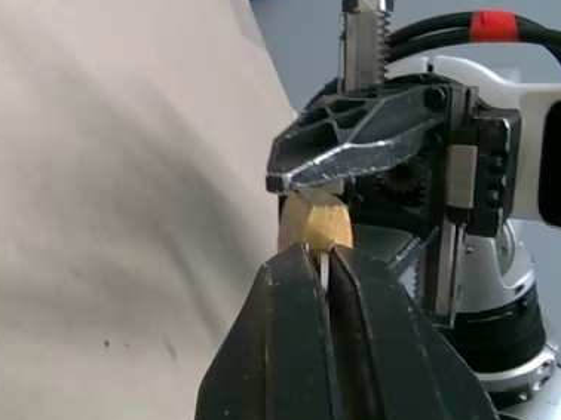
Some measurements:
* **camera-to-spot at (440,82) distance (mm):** 177
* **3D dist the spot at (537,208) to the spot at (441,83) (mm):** 50
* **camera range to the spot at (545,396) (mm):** 311
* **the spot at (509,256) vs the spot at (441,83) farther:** spot at (509,256)
